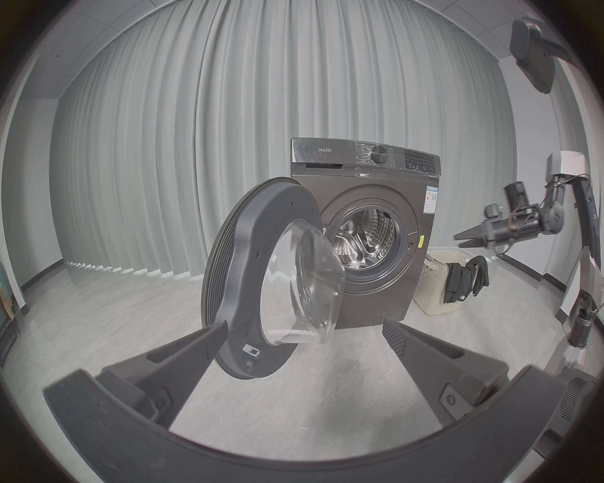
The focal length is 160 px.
Give a pixel on a laundry basket, and its distance along the optical axis in mm.
=> (433, 285), 741 millimetres
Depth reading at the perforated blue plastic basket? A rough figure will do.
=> not in this picture
